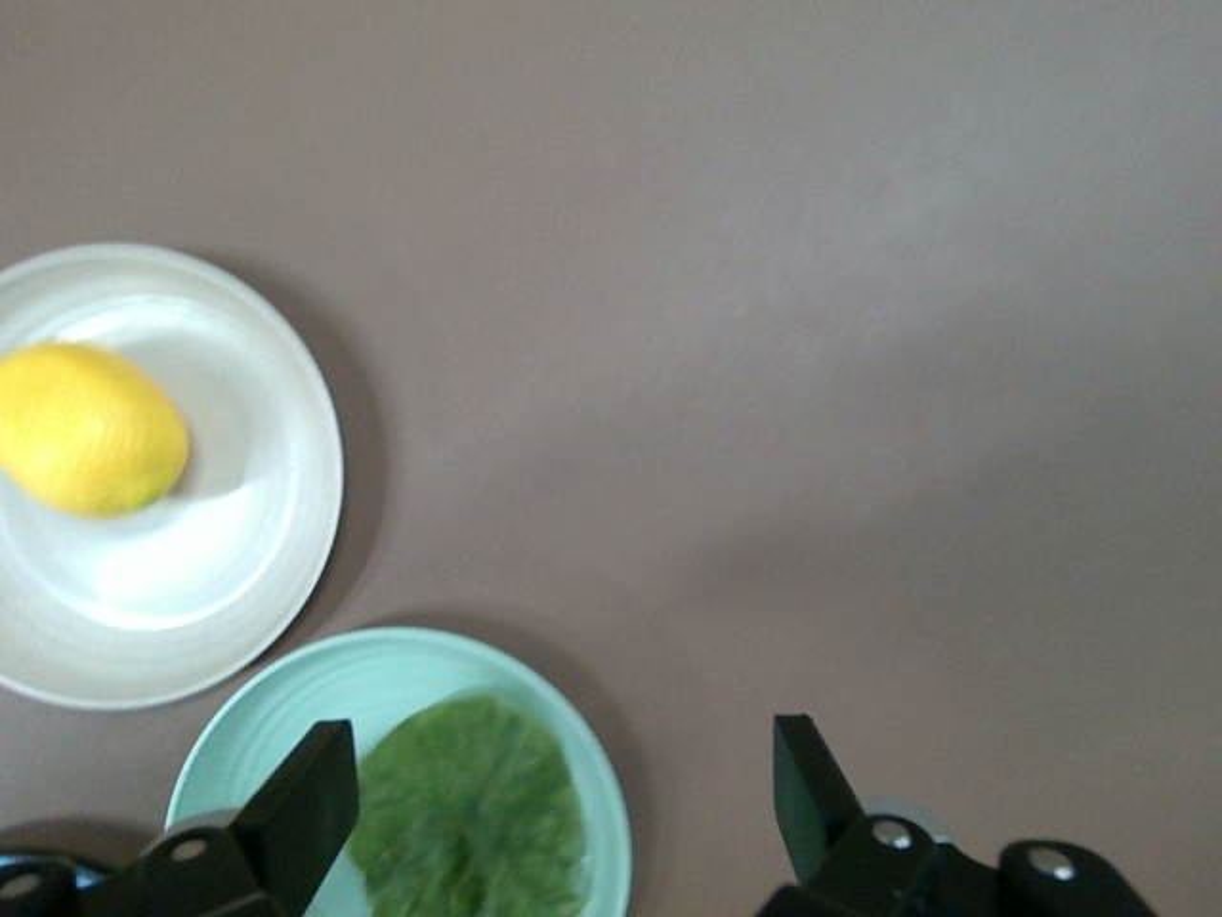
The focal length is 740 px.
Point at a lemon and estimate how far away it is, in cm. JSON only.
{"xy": [96, 444], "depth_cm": 27.7}
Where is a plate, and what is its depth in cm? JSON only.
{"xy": [138, 610], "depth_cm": 32.5}
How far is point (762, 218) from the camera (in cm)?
34.2
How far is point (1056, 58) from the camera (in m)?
0.344
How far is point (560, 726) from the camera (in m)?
0.315
